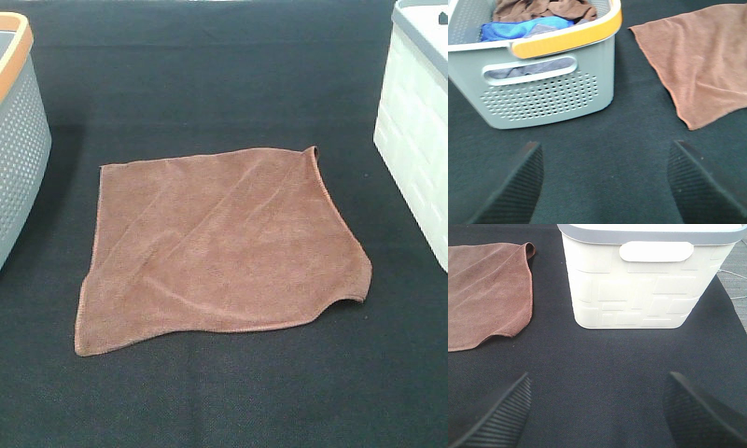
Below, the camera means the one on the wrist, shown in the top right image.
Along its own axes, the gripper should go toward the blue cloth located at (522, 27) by sixteen centimetres to the left and two centimetres up.
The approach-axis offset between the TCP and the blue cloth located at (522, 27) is forty-two centimetres.
